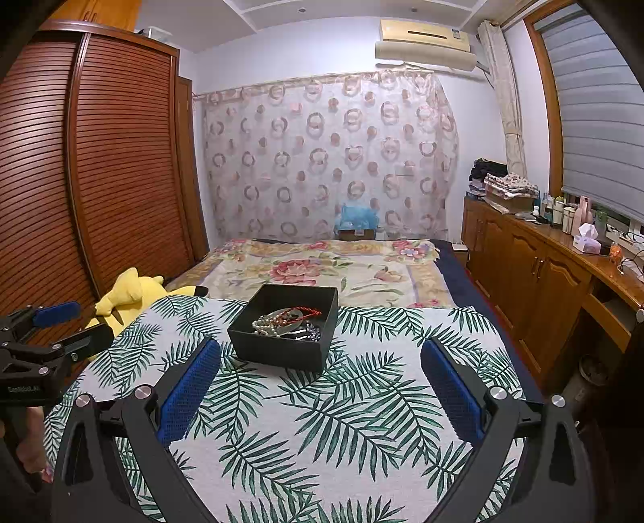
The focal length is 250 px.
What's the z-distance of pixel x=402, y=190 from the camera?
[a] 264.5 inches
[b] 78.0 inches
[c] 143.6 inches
[b] 78.0 inches
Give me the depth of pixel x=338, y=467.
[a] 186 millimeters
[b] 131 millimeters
[a] 186 millimeters
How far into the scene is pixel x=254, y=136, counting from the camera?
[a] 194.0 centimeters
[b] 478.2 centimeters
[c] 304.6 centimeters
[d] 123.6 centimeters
[a] 194.0 centimeters
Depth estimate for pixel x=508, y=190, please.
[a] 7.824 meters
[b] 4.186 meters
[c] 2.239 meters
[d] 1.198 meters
[d] 1.198 meters
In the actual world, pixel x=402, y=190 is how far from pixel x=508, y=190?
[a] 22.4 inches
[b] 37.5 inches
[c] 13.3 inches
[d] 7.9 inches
[b] 37.5 inches
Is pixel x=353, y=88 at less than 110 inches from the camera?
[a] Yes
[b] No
[a] Yes
